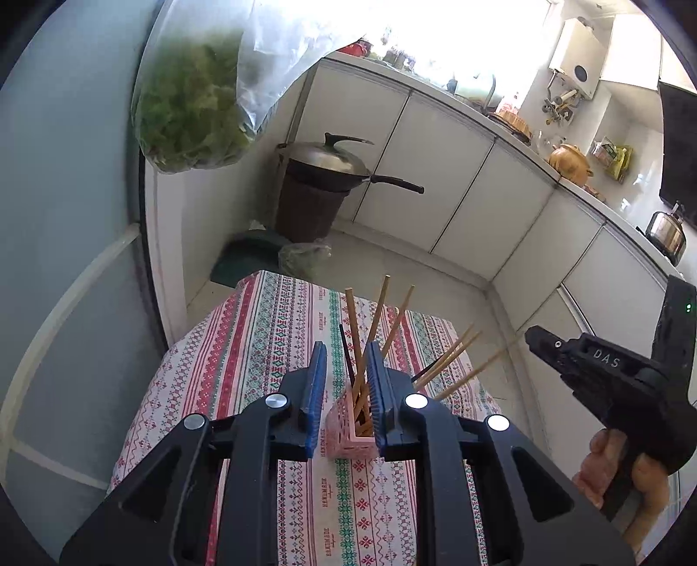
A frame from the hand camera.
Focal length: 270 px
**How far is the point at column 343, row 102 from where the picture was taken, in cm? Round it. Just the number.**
89

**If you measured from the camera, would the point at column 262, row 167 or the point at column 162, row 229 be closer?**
point at column 162, row 229

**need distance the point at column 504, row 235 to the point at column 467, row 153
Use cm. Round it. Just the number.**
46

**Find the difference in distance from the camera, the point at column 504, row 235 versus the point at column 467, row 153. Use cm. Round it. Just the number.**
21

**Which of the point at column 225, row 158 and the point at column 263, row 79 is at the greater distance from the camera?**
point at column 225, row 158

